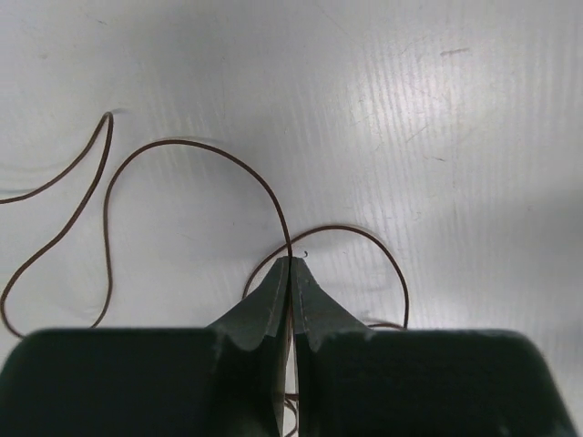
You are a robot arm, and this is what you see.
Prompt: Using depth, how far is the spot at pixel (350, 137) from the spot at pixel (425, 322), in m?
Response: Close to 0.105 metres.

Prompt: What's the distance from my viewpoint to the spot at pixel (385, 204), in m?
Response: Somewhere near 0.166 metres.

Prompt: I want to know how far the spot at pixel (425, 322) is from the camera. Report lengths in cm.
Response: 18.8 centimetres, roughly.

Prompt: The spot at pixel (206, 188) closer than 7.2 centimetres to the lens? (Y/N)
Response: N

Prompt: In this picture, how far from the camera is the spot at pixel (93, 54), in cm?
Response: Somewhere near 15.0 centimetres.

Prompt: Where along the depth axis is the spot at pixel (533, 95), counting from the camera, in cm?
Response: Around 14.6 centimetres.

